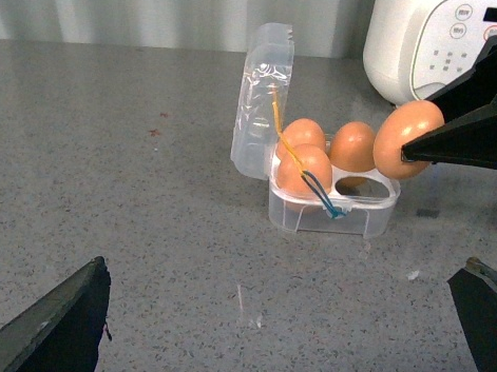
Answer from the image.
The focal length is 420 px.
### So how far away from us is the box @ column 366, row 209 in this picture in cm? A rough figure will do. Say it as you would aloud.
thirty-one centimetres

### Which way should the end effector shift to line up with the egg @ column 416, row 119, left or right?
right

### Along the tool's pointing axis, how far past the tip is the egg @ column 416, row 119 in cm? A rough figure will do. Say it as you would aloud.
eighteen centimetres

